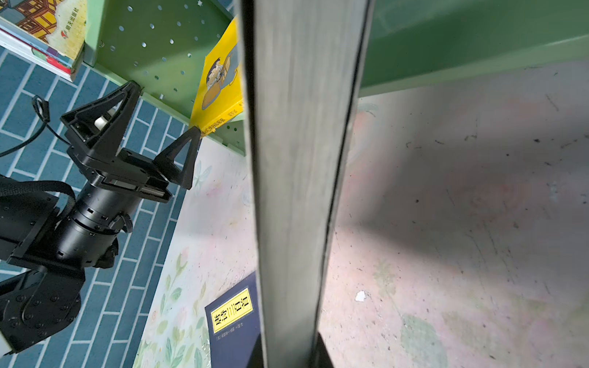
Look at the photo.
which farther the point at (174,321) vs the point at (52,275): point at (174,321)
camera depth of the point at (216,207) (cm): 53
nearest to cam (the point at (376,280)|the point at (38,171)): point at (376,280)
